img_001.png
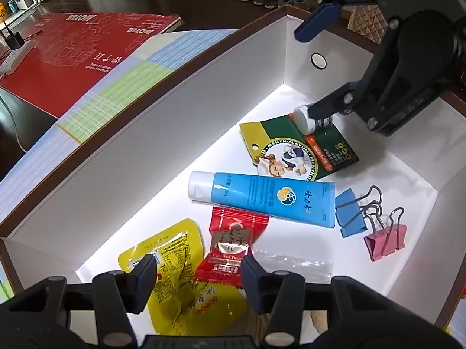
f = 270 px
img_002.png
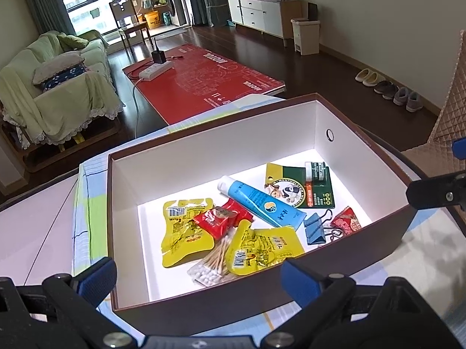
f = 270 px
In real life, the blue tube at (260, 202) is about 144 mm long.
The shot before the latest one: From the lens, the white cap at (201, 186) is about 252 mm away.
